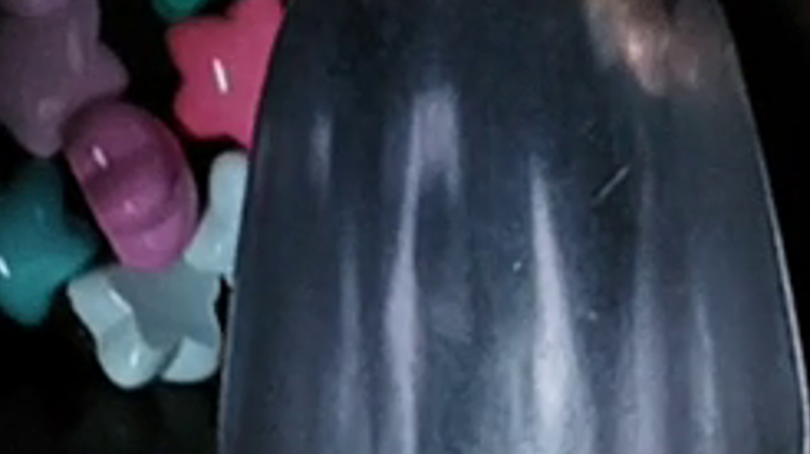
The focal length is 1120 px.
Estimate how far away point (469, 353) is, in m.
0.096
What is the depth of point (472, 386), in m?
0.095
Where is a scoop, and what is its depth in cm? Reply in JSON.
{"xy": [518, 389], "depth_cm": 9.5}
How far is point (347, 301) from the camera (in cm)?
10.0
